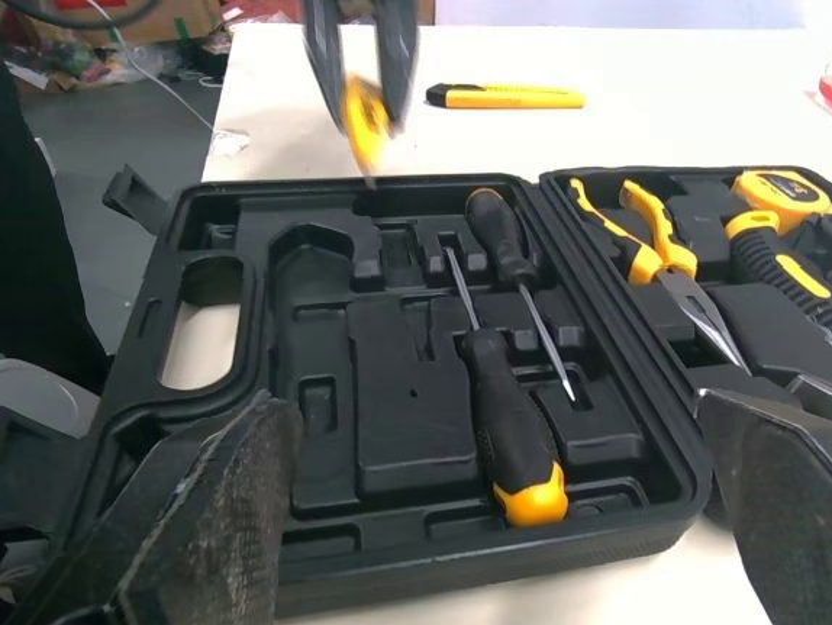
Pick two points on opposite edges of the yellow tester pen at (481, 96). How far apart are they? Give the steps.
Physical size: about 14.3 cm
Edge pixels: (426, 95), (584, 98)
Apparent size = sqrt((584 - 426)^2 + (98 - 95)^2) = 158 px
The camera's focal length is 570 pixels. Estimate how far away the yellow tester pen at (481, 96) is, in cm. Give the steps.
Distance = focal length * physical size / apparent size = 570 * 14.3 / 158 = 51.6 cm
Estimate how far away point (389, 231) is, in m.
0.31
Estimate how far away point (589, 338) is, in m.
0.24
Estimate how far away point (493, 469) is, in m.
0.19
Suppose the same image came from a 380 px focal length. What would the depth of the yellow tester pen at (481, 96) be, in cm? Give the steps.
Distance = focal length * physical size / apparent size = 380 * 14.3 / 158 = 34.4 cm
